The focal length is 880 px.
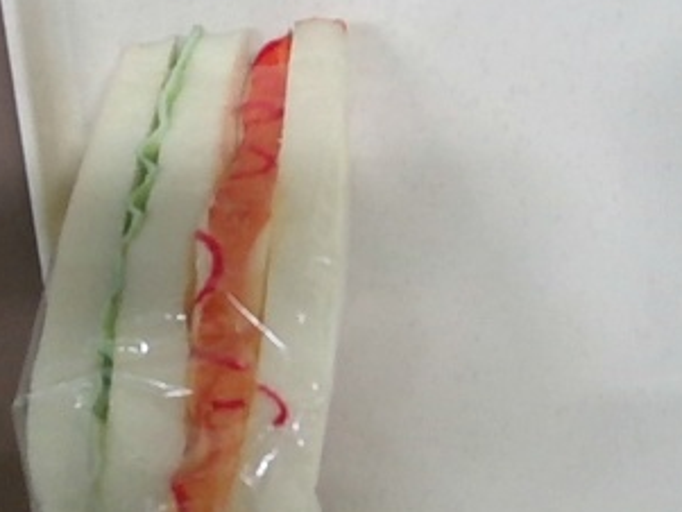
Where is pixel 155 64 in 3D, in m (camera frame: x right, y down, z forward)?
(-0.039, -0.040, 0.183)

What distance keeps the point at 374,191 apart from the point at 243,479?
3.48 inches

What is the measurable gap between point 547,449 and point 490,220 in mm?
60

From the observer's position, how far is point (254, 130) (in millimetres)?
163

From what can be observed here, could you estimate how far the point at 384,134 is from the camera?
0.197 m

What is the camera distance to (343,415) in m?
0.214

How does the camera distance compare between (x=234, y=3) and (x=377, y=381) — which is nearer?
(x=234, y=3)

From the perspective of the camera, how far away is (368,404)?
21.4 centimetres

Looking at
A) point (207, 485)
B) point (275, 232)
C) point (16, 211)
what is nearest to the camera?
point (207, 485)

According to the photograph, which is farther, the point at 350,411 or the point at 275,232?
the point at 350,411

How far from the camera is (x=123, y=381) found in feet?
0.434

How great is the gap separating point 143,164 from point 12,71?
2.20 inches

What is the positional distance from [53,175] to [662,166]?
0.447 ft

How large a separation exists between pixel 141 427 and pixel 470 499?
11.6cm

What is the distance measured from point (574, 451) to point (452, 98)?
0.092m

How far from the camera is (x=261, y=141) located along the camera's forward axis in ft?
0.528

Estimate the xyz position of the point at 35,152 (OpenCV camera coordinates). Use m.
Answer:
(-0.067, -0.023, 0.189)

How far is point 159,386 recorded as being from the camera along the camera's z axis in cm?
13.1

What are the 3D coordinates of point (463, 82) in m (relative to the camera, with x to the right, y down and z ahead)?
(0.026, -0.038, 0.194)

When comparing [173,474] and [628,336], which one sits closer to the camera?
[173,474]

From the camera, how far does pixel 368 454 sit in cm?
21.7

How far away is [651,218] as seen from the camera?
0.203 m

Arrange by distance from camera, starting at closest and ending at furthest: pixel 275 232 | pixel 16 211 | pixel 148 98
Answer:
pixel 275 232
pixel 148 98
pixel 16 211
